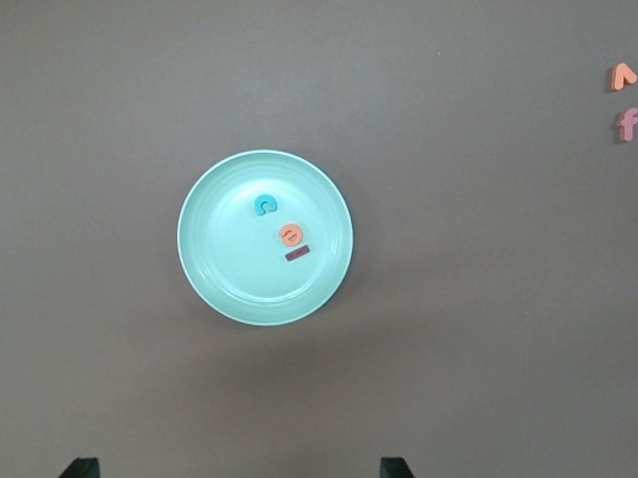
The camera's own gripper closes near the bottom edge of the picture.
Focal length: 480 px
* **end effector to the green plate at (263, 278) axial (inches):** 15.8
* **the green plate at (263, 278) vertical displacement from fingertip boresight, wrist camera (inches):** 1.6 up
